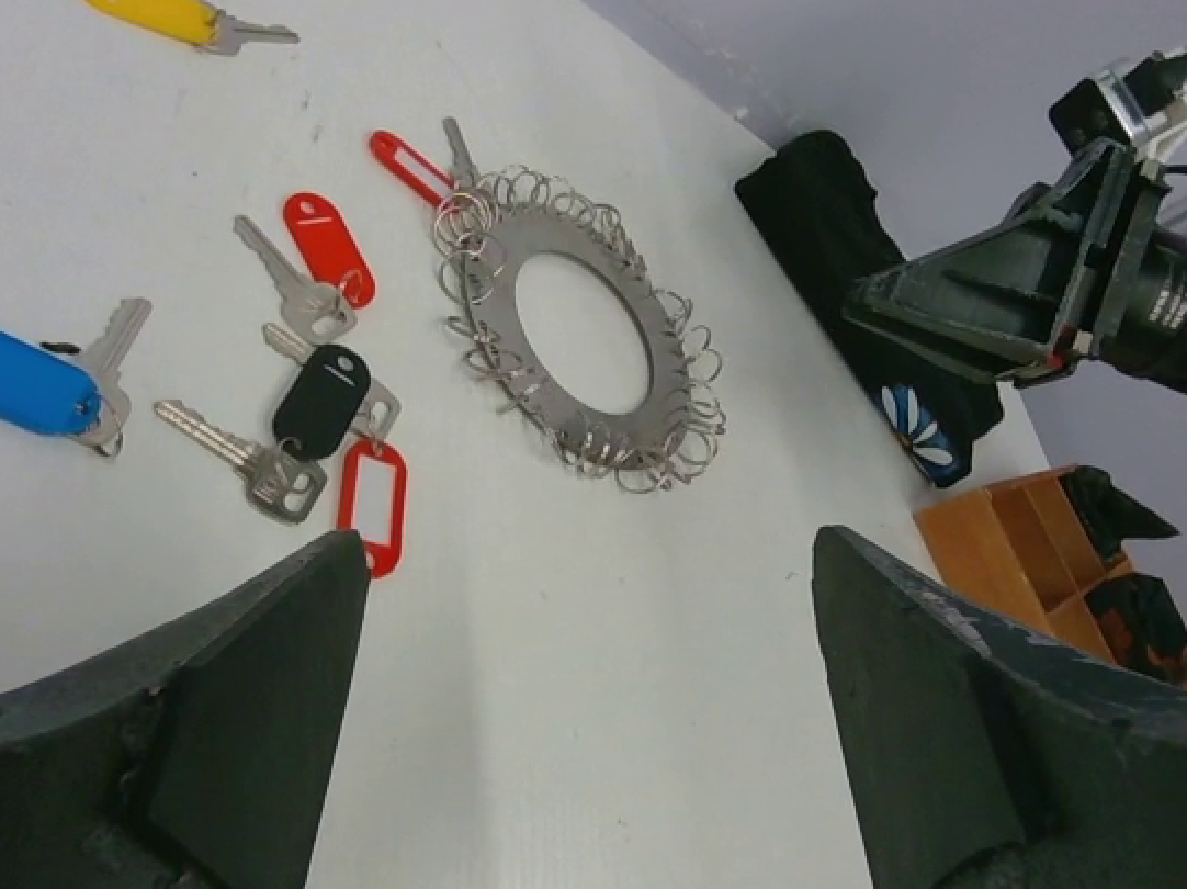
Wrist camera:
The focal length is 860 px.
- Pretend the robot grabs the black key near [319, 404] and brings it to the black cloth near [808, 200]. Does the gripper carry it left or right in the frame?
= right
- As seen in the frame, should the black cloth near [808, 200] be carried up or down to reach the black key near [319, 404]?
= down
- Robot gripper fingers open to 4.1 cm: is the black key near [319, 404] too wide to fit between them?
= No.
